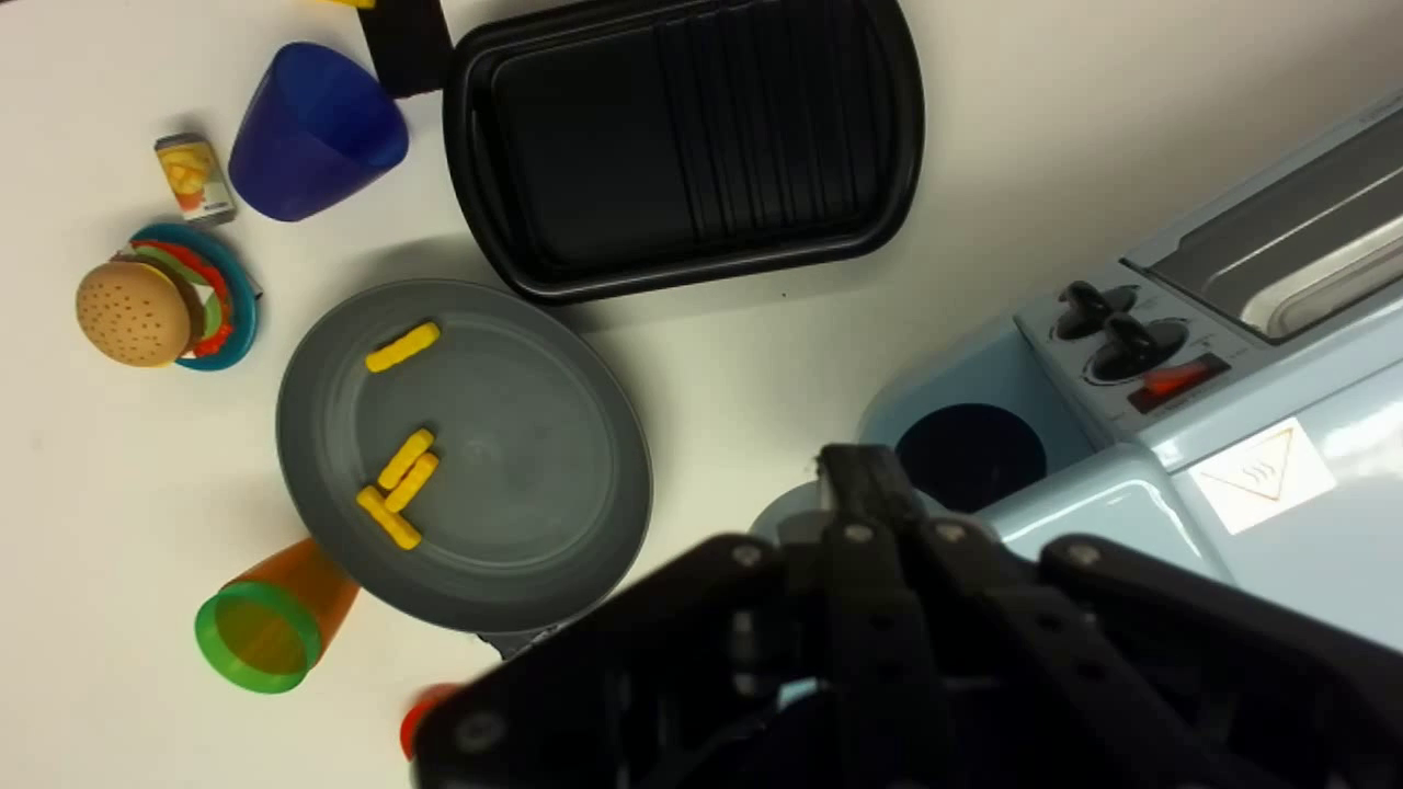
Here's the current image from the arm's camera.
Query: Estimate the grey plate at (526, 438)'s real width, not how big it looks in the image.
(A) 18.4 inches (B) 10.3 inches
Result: B
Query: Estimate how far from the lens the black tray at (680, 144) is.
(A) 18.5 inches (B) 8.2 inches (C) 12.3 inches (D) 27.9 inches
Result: A
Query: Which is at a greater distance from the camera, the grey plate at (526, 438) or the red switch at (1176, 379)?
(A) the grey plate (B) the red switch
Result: A
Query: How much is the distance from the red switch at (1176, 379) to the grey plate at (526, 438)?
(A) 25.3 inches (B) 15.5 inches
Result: B
